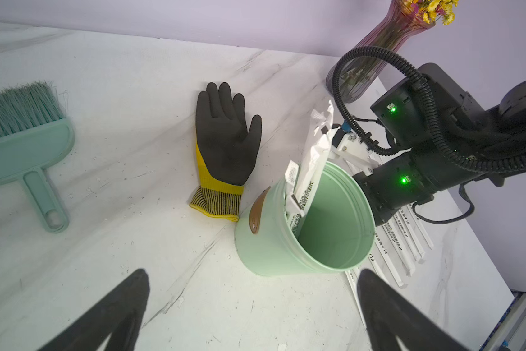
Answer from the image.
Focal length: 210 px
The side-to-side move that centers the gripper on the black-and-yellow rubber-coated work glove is 5 centimeters to the left.
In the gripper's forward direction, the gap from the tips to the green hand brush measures 19 centimeters.
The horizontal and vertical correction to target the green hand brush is 30 centimeters to the left and 0 centimeters up.
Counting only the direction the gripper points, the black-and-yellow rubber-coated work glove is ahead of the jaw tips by 27 centimeters.
